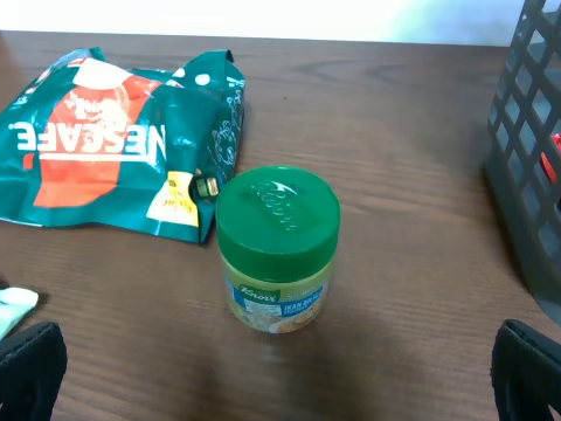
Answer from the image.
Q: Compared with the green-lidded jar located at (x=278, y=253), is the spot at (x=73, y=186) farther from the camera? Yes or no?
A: Yes
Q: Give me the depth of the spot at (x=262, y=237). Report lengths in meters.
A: It's roughly 0.19 metres from the lens.
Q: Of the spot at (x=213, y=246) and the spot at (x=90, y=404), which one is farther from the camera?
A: the spot at (x=213, y=246)
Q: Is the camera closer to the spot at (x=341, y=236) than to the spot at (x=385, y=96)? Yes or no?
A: Yes
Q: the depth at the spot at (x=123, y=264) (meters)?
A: 0.27 metres from the camera.
